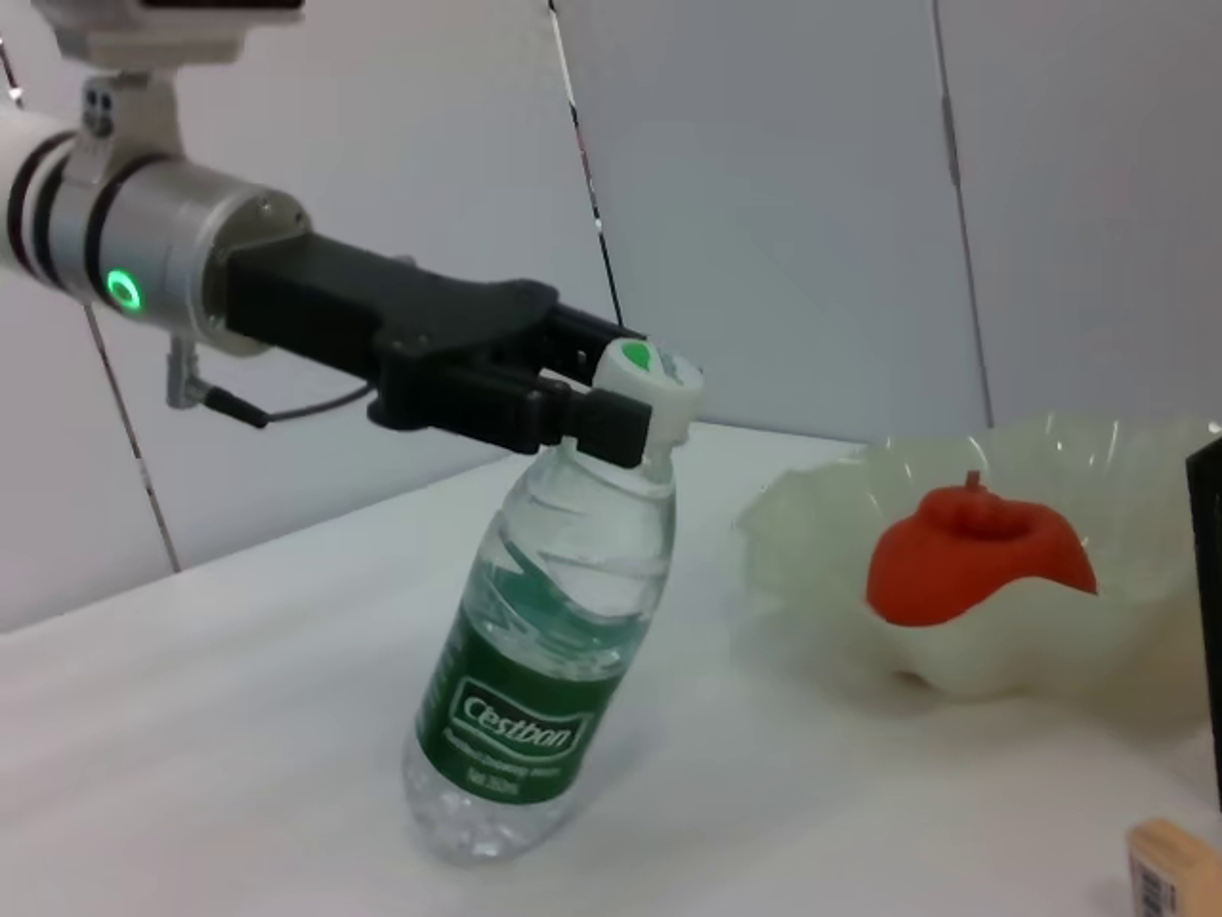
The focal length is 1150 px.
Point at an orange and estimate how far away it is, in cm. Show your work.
Position in the image: (974, 554)
Opposite edges: (868, 565), (1070, 524)
Apparent size = sqrt((1070 - 868)^2 + (565 - 524)^2) = 206 px
Physical size ≈ 7.8 cm
Distance from the camera = focal length * physical size / apparent size = 1150 * 7.8 / 206 = 43.5 cm
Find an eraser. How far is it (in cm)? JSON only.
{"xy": [1169, 870], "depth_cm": 27.7}
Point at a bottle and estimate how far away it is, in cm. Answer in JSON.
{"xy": [545, 652], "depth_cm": 34.8}
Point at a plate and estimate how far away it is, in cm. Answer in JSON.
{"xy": [1070, 660], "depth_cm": 39.8}
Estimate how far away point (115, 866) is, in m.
0.449
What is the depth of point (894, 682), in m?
0.456
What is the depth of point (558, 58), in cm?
93.6
